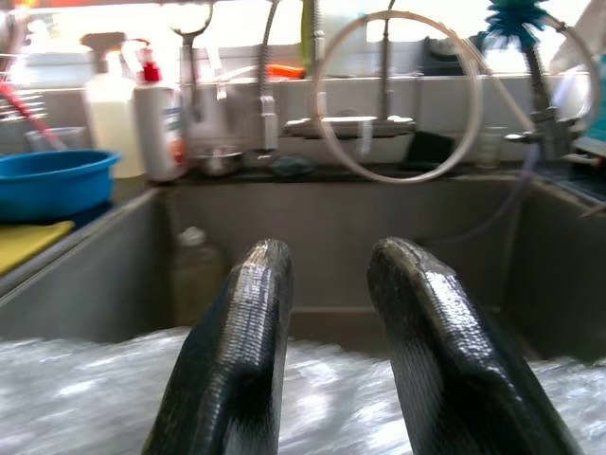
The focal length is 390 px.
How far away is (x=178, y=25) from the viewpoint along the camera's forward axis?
54.0cm

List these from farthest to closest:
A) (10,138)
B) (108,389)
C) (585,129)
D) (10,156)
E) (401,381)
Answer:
1. (10,138)
2. (10,156)
3. (585,129)
4. (108,389)
5. (401,381)

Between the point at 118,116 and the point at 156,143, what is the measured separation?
3.07 inches

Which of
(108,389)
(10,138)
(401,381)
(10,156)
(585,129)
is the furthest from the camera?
(10,138)

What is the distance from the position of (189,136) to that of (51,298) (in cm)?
32.7

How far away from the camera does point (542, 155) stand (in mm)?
413

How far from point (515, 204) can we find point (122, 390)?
565 millimetres

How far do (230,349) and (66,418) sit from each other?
0.099 meters

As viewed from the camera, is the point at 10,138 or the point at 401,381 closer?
the point at 401,381

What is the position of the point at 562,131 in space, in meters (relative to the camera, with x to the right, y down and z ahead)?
(0.271, -0.100, 0.402)

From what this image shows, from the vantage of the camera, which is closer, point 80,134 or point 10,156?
point 10,156

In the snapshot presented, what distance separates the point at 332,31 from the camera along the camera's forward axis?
20.68 inches

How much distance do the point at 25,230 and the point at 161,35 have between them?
330mm

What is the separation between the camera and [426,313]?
0.066m

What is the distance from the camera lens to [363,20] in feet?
1.639

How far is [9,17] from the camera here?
502mm

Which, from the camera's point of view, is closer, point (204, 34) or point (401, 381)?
point (401, 381)

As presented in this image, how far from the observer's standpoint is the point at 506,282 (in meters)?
0.586

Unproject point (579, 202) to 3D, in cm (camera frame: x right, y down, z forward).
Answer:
(31.1, -2.7, 43.4)

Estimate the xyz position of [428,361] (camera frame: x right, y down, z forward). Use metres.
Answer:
(0.020, 0.023, 0.064)

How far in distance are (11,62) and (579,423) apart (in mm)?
710

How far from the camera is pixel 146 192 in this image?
52.3 cm

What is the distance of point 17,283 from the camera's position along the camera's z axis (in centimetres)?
30.3
